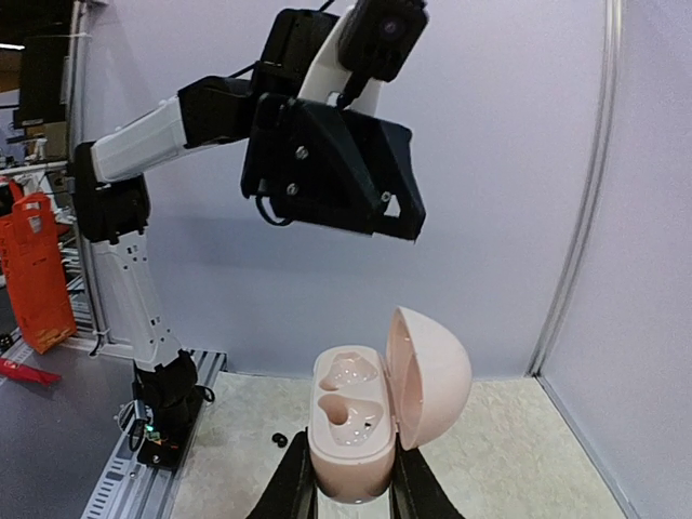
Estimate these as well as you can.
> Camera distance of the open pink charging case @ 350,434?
7.8 cm
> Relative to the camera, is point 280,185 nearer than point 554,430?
yes
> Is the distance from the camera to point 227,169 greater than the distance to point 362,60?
yes
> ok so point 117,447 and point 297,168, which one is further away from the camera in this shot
point 117,447
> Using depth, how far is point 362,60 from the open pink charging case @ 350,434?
17.6 cm
